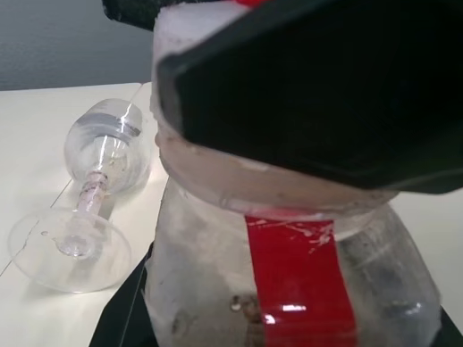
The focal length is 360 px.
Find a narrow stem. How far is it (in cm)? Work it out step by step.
Pixel: (95, 189)
Endpoints: (82, 188), (103, 196)
Span in the image = sqrt((103 - 82)^2 + (196 - 188)^2) = 22 px
Actual span: about 1.6 cm
Depth = focal length * actual span / span in the image = 360 * 1.6 / 22 = 26.2 cm
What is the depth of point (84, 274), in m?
0.242
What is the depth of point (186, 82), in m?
0.060
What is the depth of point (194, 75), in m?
0.059
